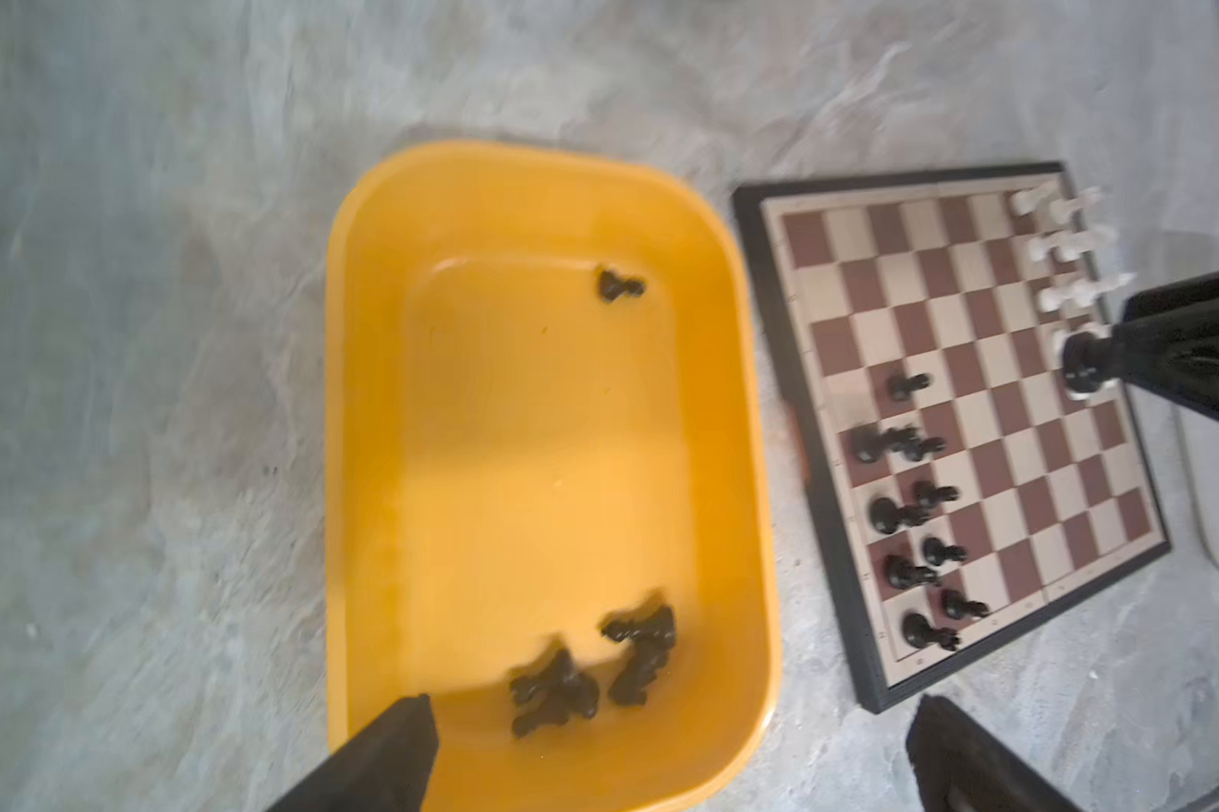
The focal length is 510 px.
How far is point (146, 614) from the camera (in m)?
0.20
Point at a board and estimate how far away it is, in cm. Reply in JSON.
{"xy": [899, 277], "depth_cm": 32.7}
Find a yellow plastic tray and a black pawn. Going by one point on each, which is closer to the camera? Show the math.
Yellow plastic tray: pixel (548, 465), depth ≈ 25.4 cm
Black pawn: pixel (919, 633), depth ≈ 29.0 cm
Depths: 25.4 < 29.0
Answer: yellow plastic tray
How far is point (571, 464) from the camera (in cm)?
25.8
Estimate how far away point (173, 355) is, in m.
0.21
